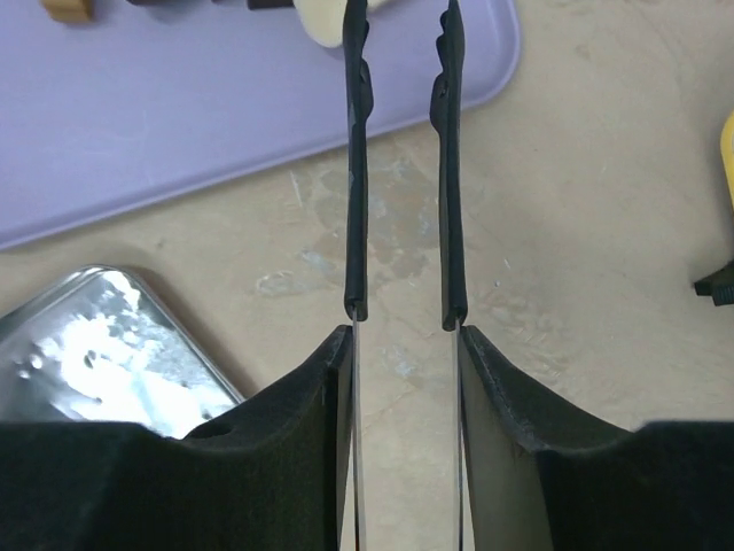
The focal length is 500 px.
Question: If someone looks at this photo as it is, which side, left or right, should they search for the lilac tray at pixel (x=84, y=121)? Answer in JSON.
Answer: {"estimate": "left"}

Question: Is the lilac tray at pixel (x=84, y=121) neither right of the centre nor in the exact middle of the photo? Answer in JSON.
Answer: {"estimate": "yes"}

